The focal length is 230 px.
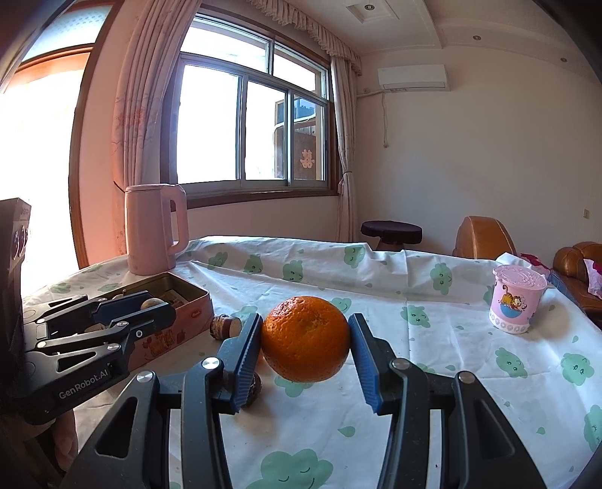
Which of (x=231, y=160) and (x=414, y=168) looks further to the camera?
(x=414, y=168)

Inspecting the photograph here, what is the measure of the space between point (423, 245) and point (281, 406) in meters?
2.46

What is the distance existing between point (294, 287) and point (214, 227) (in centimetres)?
114.0

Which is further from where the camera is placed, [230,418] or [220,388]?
[230,418]

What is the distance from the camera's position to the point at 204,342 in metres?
0.26

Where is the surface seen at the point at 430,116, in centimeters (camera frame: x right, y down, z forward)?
(133.9, -149.9, 181.6)

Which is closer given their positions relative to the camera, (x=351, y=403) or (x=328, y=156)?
(x=351, y=403)

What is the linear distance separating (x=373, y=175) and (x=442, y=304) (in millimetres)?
2366

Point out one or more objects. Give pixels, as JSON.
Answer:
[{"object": "pink cartoon cup", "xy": [517, 304]}, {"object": "tin box", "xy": [187, 301]}]

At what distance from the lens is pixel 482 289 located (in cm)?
33.0

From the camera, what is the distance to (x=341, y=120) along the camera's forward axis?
2.04 metres

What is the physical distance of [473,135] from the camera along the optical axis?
160.1cm

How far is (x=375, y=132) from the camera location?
7.363 ft

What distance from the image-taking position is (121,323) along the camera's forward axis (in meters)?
0.11

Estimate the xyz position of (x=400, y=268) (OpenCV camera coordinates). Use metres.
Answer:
(0.176, 0.017, 0.397)

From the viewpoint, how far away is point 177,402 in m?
0.06

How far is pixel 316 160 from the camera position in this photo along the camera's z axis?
7.407 ft

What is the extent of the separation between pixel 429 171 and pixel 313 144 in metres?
1.24
